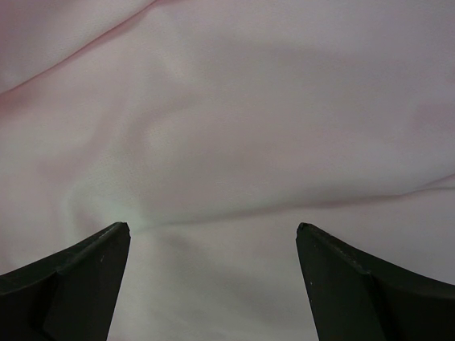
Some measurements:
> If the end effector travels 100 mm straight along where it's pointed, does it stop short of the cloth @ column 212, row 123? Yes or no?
No
